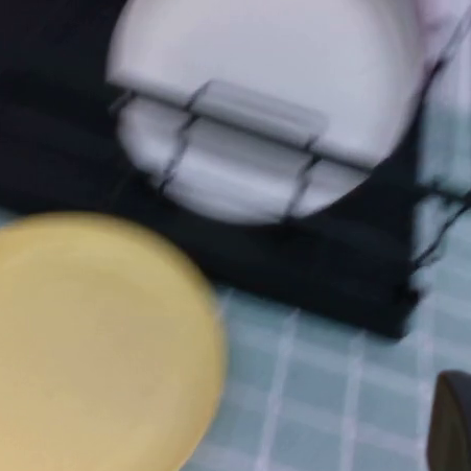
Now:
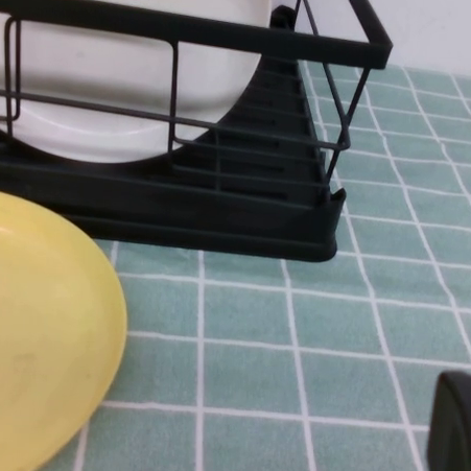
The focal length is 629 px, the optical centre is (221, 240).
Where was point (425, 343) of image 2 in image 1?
hidden
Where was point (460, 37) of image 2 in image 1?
out of view
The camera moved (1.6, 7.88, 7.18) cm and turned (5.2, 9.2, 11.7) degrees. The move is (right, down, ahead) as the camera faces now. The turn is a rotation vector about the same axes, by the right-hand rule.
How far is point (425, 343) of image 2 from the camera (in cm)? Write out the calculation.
Match in image 1: hidden, so can't triangulate
Estimated depth: about 35.4 cm
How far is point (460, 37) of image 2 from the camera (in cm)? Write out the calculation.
Match in image 1: out of view, so can't triangulate
Estimated depth: about 61.0 cm
